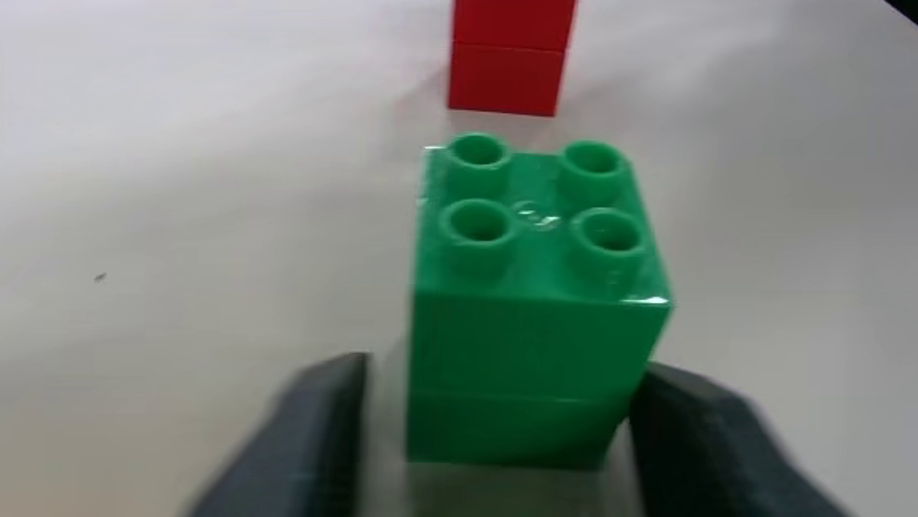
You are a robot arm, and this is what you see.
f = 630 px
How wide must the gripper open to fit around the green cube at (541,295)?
3.2cm
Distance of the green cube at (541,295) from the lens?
7.8cm
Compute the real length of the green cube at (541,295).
4.8cm
